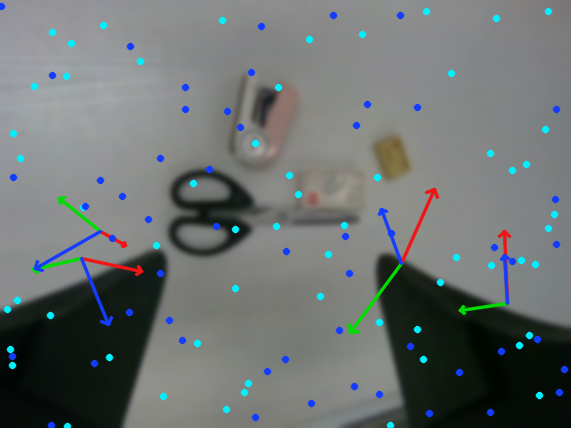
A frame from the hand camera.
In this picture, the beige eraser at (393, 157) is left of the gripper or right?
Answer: Right.
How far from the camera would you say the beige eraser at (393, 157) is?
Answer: About 295 mm.
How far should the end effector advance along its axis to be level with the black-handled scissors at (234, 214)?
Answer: About 92 mm.
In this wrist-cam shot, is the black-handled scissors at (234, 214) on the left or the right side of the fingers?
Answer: Left.
